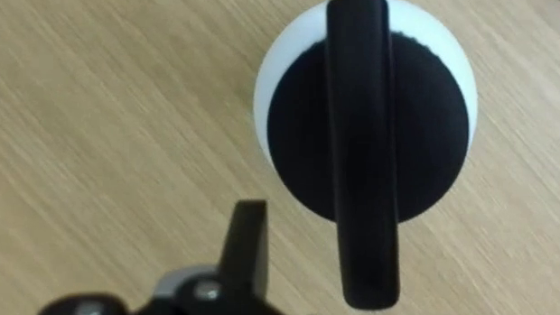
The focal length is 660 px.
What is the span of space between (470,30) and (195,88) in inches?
7.54

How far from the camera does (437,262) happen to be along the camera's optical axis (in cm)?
47.7

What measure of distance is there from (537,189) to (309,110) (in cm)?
29.9

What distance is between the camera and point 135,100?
468 millimetres

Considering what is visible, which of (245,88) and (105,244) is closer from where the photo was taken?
(245,88)

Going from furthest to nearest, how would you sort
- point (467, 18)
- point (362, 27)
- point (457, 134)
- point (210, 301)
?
point (467, 18) > point (457, 134) > point (362, 27) > point (210, 301)

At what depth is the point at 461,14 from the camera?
437mm

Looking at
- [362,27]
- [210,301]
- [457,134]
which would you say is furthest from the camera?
[457,134]

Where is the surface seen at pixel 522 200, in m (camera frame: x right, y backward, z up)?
(0.172, -0.462, -0.031)

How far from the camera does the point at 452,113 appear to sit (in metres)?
0.216

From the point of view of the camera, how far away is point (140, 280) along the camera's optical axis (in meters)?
0.499

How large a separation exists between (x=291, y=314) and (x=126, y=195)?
0.494ft

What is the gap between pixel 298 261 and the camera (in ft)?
1.600

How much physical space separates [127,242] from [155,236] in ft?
0.070

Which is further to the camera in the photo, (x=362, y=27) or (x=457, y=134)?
(x=457, y=134)

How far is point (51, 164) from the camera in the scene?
48.4 cm

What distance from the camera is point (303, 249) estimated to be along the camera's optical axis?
48.5 centimetres

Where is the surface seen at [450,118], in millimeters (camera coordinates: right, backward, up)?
(56, -216, 13)

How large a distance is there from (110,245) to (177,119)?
108mm

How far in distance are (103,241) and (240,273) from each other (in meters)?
0.390

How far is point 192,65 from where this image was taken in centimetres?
45.9

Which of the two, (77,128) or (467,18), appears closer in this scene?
(467,18)

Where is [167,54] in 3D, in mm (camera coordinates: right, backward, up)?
(-77, -459, 71)
